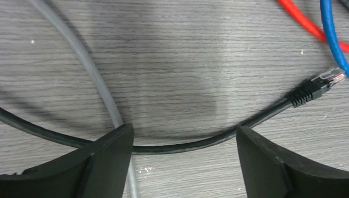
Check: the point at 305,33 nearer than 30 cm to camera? yes
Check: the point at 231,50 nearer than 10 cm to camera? no
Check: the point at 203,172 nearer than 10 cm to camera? no
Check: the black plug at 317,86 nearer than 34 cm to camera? yes
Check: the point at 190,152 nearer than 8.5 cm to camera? no
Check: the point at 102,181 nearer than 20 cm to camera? yes
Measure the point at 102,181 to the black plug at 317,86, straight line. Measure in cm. 16.5 cm
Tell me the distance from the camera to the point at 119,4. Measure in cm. 12.7 cm
